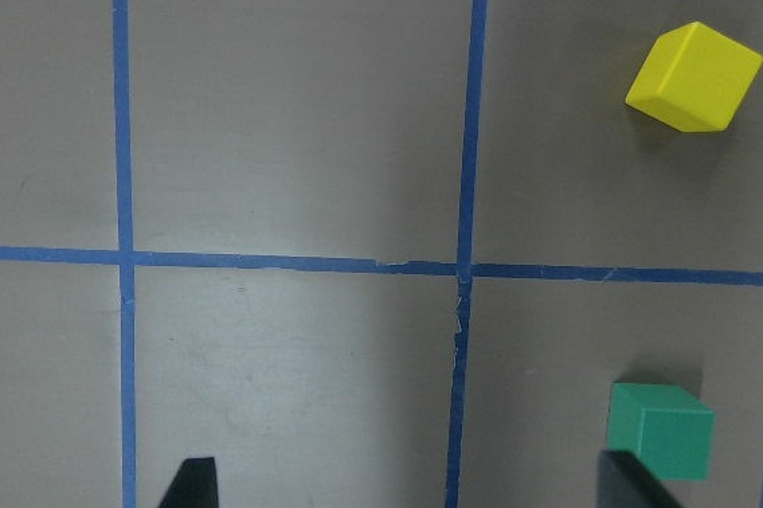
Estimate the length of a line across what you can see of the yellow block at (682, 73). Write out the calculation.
Real span ≈ 6.5 cm
Edges: (649, 55), (739, 103)
Apparent span = √((739 − 649)² + (103 − 55)²) = 102 px
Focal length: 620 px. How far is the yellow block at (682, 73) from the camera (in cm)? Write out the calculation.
Distance = focal length × real span / apparent span = 620 × 6.5 / 102 = 39.5 cm
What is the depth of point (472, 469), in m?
0.469
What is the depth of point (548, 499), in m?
0.472
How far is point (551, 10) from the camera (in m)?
0.422
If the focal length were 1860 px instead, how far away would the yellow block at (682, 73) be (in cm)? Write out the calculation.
Distance = focal length × real span / apparent span = 1860 × 6.5 / 102 = 118.5 cm
